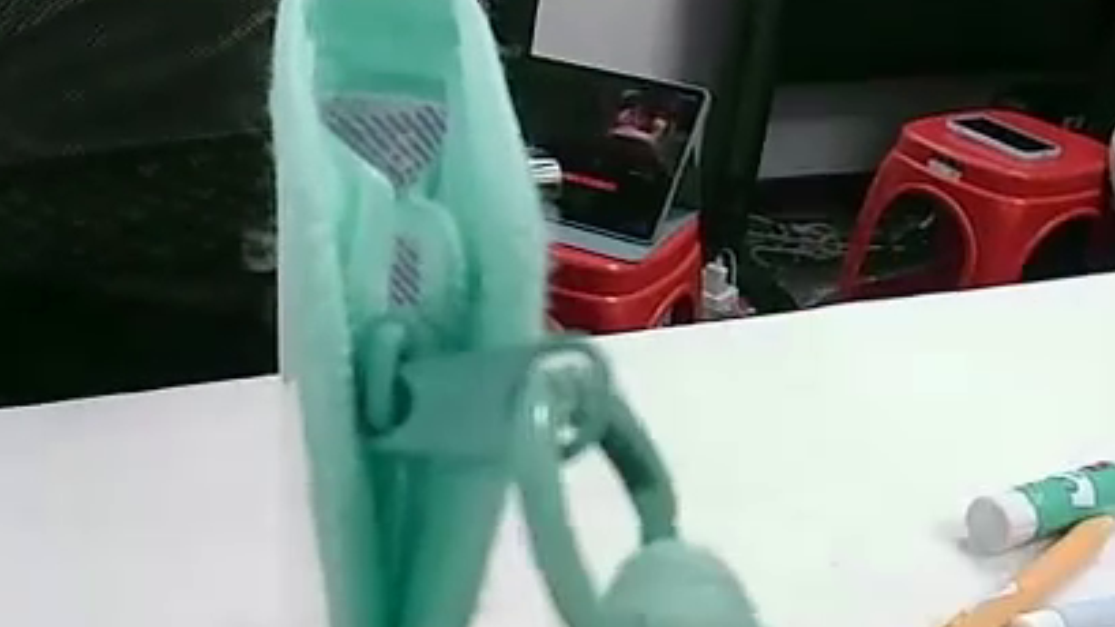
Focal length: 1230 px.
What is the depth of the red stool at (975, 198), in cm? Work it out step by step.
Real size ≈ 45.8 cm
Edge pixels: (862, 211), (1106, 185)
Apparent size = √((1106 - 862)² + (211 - 185)²) = 245 px
Distance from the camera = focal length · real size / apparent size = 1230 · 45.8 / 245 = 229.9 cm
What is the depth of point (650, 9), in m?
2.570
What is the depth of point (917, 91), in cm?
278.4
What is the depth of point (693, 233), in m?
1.470
